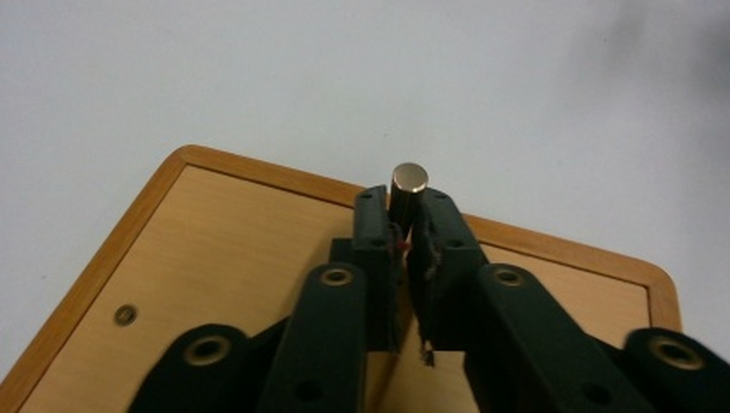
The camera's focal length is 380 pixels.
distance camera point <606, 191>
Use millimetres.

roughly 156 millimetres

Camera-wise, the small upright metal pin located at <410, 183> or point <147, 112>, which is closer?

the small upright metal pin located at <410, 183>

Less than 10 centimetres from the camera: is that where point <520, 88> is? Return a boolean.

false

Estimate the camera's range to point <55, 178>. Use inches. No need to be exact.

roughly 6 inches

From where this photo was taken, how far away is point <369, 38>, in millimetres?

roughly 208 millimetres

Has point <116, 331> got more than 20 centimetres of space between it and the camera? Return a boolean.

false

